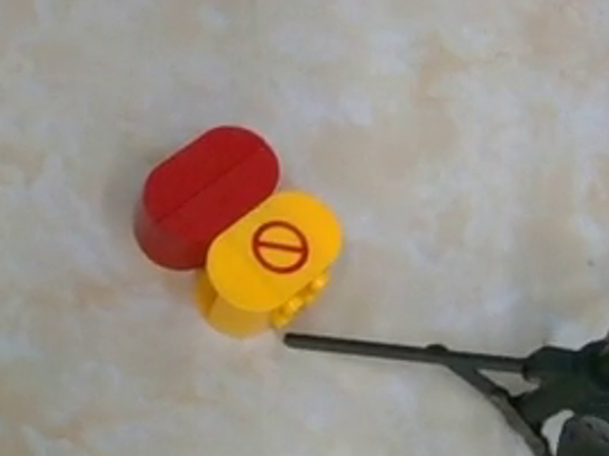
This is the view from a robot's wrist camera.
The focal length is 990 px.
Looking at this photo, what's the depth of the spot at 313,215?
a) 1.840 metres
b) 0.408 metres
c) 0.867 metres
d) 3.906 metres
b
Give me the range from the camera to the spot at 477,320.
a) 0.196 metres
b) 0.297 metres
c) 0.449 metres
c
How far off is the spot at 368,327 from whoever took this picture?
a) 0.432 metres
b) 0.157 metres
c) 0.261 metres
a
